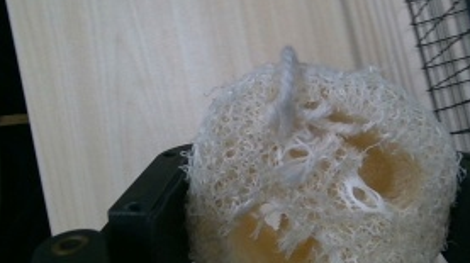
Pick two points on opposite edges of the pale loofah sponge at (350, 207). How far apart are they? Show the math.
Real size: about 5.2 cm
Endpoints: (189, 165), (445, 232)
Size in the image = sqrt((445 - 189)^2 + (232 - 165)^2) = 265 px
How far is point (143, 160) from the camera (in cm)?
22.7
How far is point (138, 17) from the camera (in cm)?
23.1
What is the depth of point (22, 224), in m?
0.329
